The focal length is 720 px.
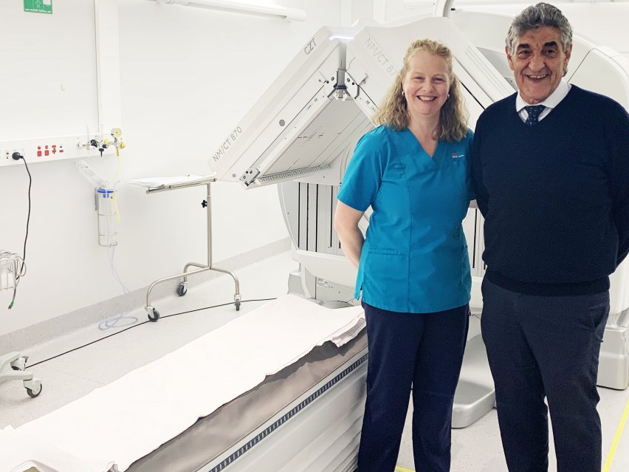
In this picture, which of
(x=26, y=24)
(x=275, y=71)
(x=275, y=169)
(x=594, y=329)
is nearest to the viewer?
(x=594, y=329)

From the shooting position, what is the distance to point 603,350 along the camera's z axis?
3316mm

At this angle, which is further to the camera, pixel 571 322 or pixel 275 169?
pixel 275 169

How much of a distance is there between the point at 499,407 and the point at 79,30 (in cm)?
301

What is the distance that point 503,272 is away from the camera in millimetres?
1989

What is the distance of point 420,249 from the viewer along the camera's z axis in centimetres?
208

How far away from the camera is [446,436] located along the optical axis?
224 cm

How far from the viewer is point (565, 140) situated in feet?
6.03

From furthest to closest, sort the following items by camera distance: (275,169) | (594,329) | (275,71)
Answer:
1. (275,71)
2. (275,169)
3. (594,329)

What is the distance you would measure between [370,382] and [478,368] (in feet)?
3.97

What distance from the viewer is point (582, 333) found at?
190 cm

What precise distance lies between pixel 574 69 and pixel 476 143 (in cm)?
127

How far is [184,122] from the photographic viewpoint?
15.5ft

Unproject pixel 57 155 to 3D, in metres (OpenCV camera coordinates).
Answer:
(-1.33, -0.42, 3.80)

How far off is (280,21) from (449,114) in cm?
384

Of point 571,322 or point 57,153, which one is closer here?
point 571,322

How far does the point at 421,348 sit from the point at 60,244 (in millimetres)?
2478

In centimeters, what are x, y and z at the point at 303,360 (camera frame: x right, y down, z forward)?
(-3, 37, 213)

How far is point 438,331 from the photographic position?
2144 millimetres

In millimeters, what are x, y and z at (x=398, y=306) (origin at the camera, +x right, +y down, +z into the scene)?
(245, 207, 2095)

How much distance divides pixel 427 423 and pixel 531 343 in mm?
461

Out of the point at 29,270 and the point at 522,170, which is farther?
the point at 29,270

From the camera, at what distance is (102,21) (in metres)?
4.00
